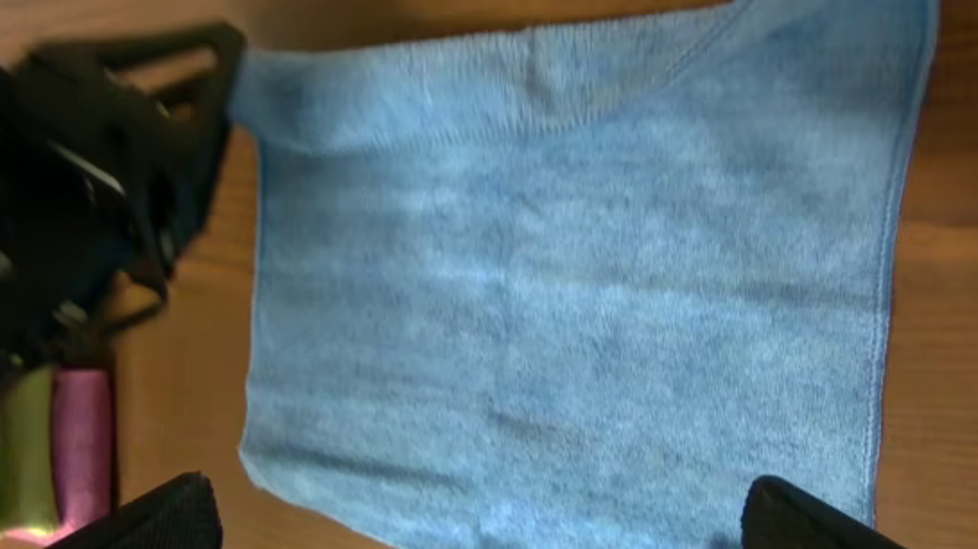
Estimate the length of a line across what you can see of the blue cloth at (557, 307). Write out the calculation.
Real size ≈ 29.9 cm
Edge pixels: (255, 307), (889, 307)
Apparent size = 889 - 255 = 634 px
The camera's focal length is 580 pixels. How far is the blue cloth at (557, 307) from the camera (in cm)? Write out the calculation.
Depth = focal length * real size / apparent size = 580 * 29.9 / 634 = 27.4 cm
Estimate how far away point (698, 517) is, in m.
0.229
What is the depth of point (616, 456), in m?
0.243
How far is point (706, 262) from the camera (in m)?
0.229
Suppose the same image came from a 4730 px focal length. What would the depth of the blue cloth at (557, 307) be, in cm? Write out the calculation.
Depth = focal length * real size / apparent size = 4730 * 29.9 / 634 = 223.1 cm
